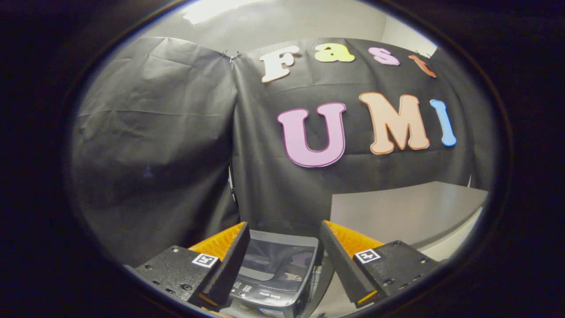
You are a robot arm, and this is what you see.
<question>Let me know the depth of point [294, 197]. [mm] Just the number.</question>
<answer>442</answer>
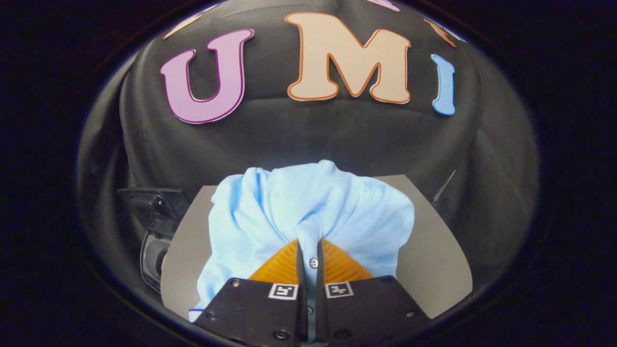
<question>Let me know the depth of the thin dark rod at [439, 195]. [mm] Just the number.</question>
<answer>682</answer>
